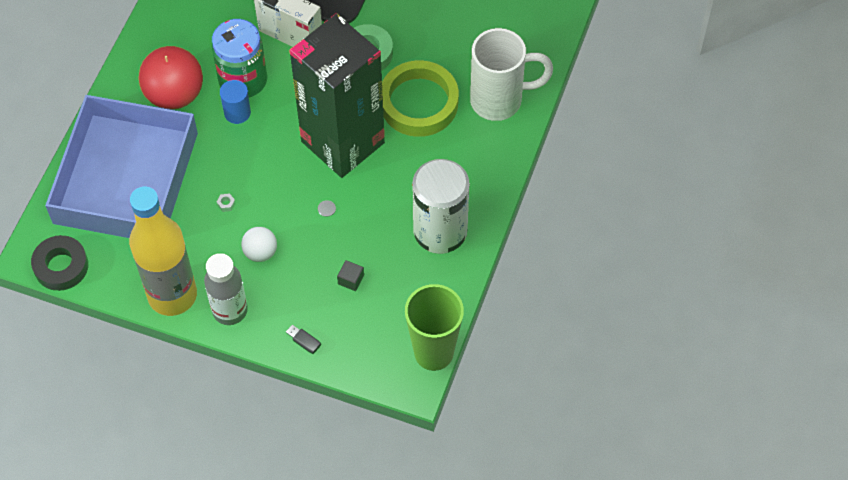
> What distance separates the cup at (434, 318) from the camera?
1.98 m
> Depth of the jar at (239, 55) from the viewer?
2.09 m
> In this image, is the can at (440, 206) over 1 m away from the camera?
Yep
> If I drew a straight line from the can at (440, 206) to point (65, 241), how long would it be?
0.46 m
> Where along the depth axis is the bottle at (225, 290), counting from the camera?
1.95 m
